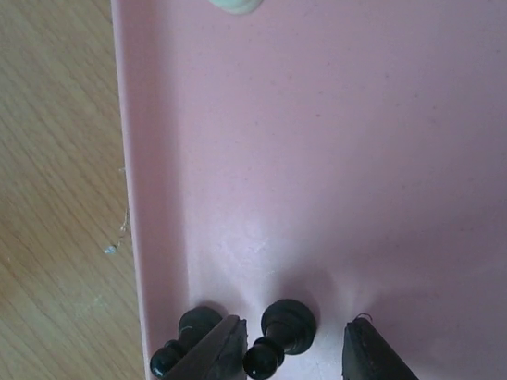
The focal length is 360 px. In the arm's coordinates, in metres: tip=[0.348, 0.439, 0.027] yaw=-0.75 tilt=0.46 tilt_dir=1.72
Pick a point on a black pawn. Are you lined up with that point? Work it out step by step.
Black pawn: pixel (289, 324)
Spot straight below the gripper: (298, 336)
Offset right in the picture ≈ -0.003 m
Offset up in the picture ≈ 0.003 m
Picture right, in the arm's axes = (cos(yaw), sin(yaw)) = (cos(-0.75), sin(-0.75)) = (0.732, -0.682)
Picture up, in the arm's axes = (-sin(yaw), cos(yaw)) = (0.682, 0.732)
Move = offset right · picture right + offset up · picture up = -0.003 · (0.732, -0.682) + 0.003 · (0.682, 0.732) = (0.000, 0.004) m
Target = tip + move = (0.348, 0.439) + (0.000, 0.004) = (0.348, 0.443) m
Length of the move = √(0.000² + 0.004²) = 0.004 m
Lined up (within 0.02 m)? 0.004 < 0.02, so yes
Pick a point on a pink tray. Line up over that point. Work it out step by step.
Pink tray: pixel (352, 151)
Spot straight below the gripper: (298, 336)
Offset right in the picture ≈ 0.012 m
Offset up in the picture ≈ 0.048 m
Picture right, in the arm's axes = (cos(yaw), sin(yaw)) = (cos(-0.75), sin(-0.75)) = (0.732, -0.682)
Picture up, in the arm's axes = (-sin(yaw), cos(yaw)) = (0.682, 0.732)
Move = offset right · picture right + offset up · picture up = 0.012 · (0.732, -0.682) + 0.048 · (0.682, 0.732) = (0.042, 0.027) m
Target = tip + move = (0.348, 0.439) + (0.042, 0.027) = (0.390, 0.466) m
Length of the move = √(0.042² + 0.027²) = 0.050 m
Already lined up (within 0.02 m)? 0.050 ≥ 0.02, so no
